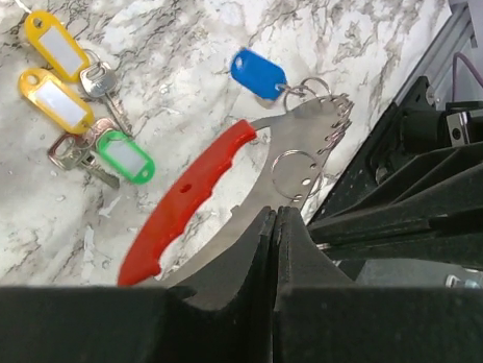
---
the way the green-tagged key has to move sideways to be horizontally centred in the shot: right.
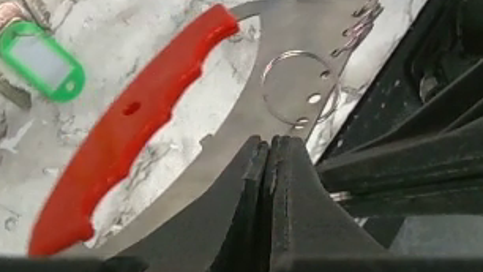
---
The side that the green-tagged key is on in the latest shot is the left.
